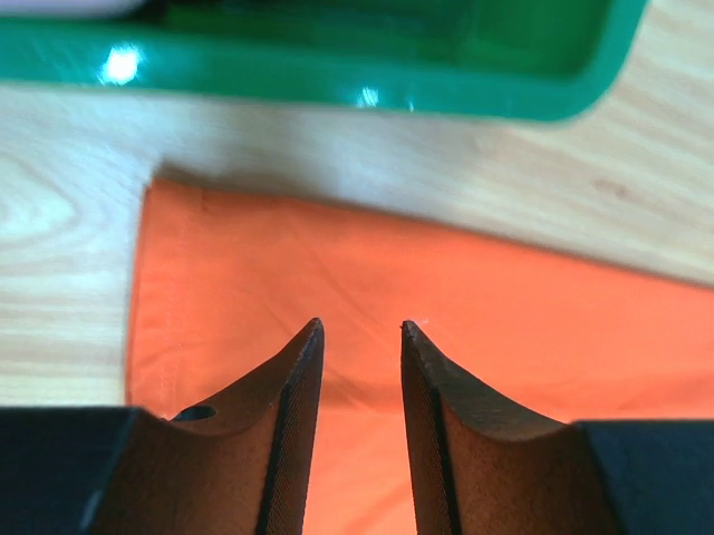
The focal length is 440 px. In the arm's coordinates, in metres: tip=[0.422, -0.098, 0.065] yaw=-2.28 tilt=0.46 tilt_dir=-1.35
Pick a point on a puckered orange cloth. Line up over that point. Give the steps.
Puckered orange cloth: pixel (578, 339)
Where the gripper would land: (329, 264)
Offset right in the image ≈ 0.153 m
Offset up in the image ≈ -0.076 m
Image right, in the arm's axes = (cos(yaw), sin(yaw)) = (cos(-2.28), sin(-2.28)) = (-0.651, -0.759)
Image up, in the arm's axes = (-sin(yaw), cos(yaw)) = (0.759, -0.651)
Move = offset right · image right + offset up · image up = 0.153 · (-0.651, -0.759) + (-0.076) · (0.759, -0.651) = (-0.157, -0.067) m
Target = tip + move = (0.422, -0.098) + (-0.157, -0.067) = (0.265, -0.165) m
Distance to move = √((-0.157)² + (-0.067)²) = 0.171 m
Lined up to begin with (within 0.02 m)? 0.171 ≥ 0.02, so no
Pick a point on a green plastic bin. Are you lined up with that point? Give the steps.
Green plastic bin: pixel (537, 60)
Where the gripper would land: (329, 264)
Offset right in the image ≈ 0.055 m
Offset up in the image ≈ 0.083 m
Image right, in the arm's axes = (cos(yaw), sin(yaw)) = (cos(-2.28), sin(-2.28)) = (-0.651, -0.759)
Image up, in the arm's axes = (-sin(yaw), cos(yaw)) = (0.759, -0.651)
Move = offset right · image right + offset up · image up = 0.055 · (-0.651, -0.759) + 0.083 · (0.759, -0.651) = (0.027, -0.096) m
Target = tip + move = (0.422, -0.098) + (0.027, -0.096) = (0.449, -0.194) m
Distance to move = √(0.027² + (-0.096)²) = 0.100 m
Lined up (within 0.02 m)? 0.100 ≥ 0.02, so no
